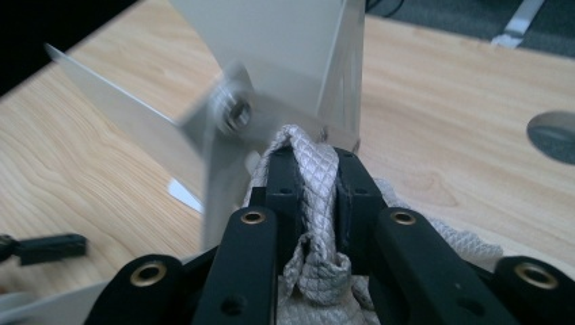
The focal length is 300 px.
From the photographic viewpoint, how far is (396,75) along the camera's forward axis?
10.81 inches

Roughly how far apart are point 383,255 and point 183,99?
0.288 m

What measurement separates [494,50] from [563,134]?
0.315 feet

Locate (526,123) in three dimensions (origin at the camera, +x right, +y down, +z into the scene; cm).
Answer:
(18.2, -2.9, 22.2)

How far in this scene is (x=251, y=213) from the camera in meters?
0.073

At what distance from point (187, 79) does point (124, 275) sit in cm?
30.5

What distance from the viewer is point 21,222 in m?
0.260

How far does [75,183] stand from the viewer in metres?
0.274

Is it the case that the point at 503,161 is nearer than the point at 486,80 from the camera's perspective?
Yes

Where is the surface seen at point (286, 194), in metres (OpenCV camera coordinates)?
(0.000, 0.008, 0.078)

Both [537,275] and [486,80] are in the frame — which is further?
[486,80]

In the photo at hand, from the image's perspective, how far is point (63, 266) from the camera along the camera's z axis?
22.9 cm

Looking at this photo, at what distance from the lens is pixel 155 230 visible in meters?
0.231

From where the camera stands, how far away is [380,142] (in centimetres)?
23.7

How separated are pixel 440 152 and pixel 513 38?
4.080ft

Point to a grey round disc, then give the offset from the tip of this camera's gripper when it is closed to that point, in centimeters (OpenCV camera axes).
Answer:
(552,136), offset (19.1, -2.6, 10.7)

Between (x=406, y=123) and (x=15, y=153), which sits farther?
(x=15, y=153)

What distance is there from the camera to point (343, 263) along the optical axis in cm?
8.1
